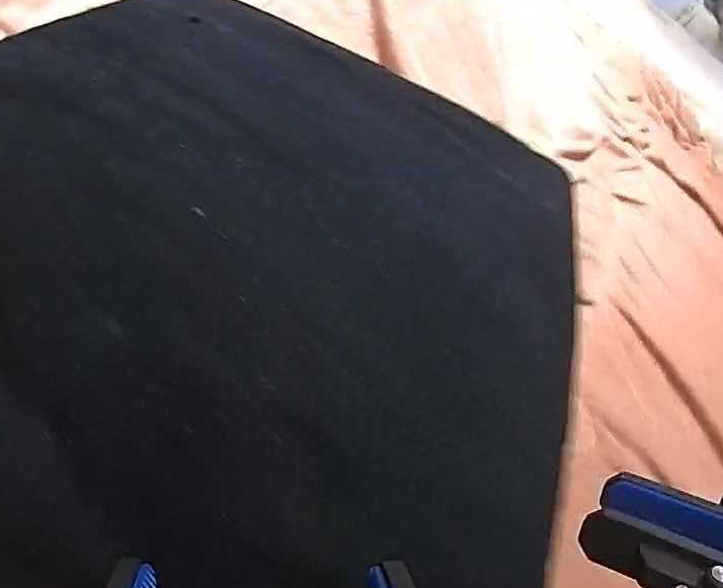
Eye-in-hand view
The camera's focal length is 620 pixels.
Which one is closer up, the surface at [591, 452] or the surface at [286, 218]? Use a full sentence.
Weighing the surface at [591, 452] against the surface at [286, 218] for camera distance, the nearer is the surface at [286, 218].
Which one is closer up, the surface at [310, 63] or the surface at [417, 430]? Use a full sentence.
Weighing the surface at [310, 63] against the surface at [417, 430] for camera distance, the nearer is the surface at [417, 430].
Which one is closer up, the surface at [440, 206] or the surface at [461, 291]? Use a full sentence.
Weighing the surface at [440, 206] against the surface at [461, 291] for camera distance, the nearer is the surface at [461, 291].
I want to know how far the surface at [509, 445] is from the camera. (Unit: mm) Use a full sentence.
The surface at [509, 445] appears at a camera distance of 151 mm.
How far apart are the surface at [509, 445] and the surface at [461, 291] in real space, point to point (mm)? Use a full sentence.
The surface at [461, 291] lies at a distance from the surface at [509, 445] of about 50 mm.
